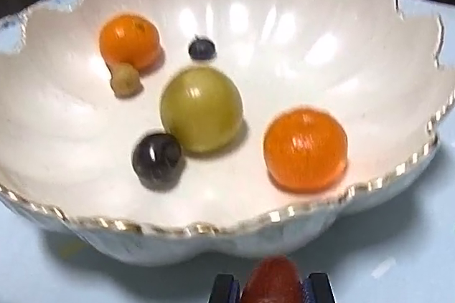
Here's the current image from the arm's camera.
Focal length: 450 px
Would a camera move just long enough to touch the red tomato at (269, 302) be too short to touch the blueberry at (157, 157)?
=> Yes.
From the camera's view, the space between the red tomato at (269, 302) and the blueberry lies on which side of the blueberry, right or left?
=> Right.
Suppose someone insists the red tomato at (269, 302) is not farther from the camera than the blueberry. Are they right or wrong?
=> Right.
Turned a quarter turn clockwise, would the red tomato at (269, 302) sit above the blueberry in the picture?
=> No.
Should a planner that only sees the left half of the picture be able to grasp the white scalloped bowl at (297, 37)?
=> No.
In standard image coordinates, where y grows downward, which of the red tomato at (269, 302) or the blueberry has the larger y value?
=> The red tomato.
